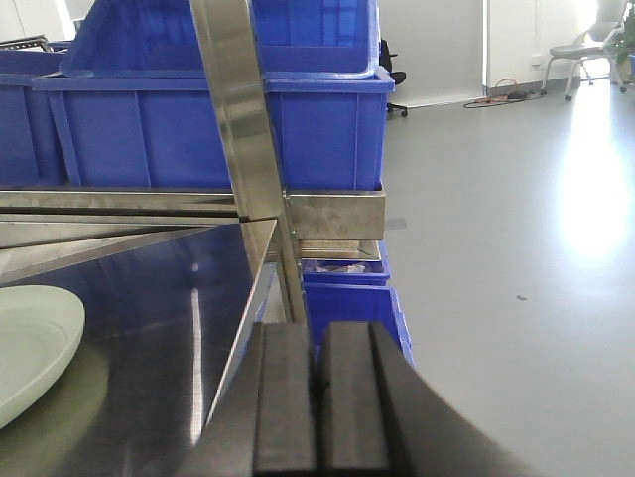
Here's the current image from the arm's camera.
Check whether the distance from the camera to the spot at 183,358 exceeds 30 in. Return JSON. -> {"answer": false}
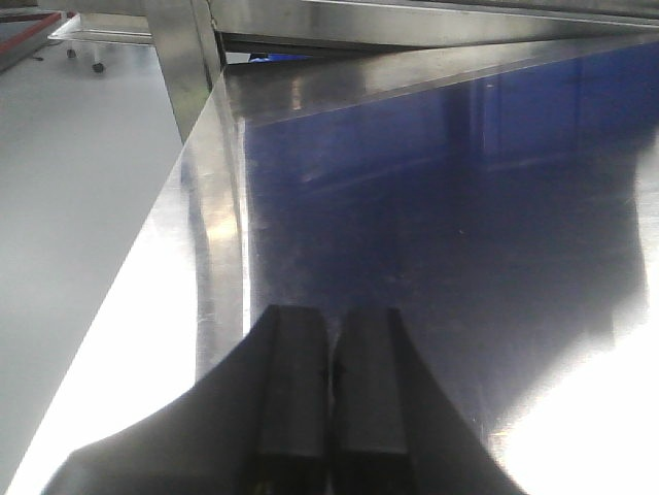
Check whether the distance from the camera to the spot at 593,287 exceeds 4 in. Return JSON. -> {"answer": true}
